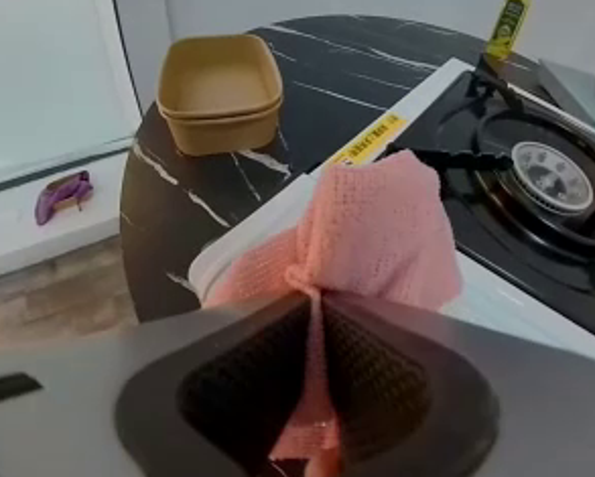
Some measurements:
Need to know the nearer one: pixel x=177, y=55 or the stove @ x=553, y=183. Use a full sentence. -> Of the stove @ x=553, y=183 and pixel x=177, y=55, the one nearer the lens is the stove @ x=553, y=183.
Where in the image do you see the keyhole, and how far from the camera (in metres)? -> I can't tell, because I don't see any keyhole.
Locate a pink cloth and estimate the distance from the camera (metres). -> x=370, y=224, 0.111 meters
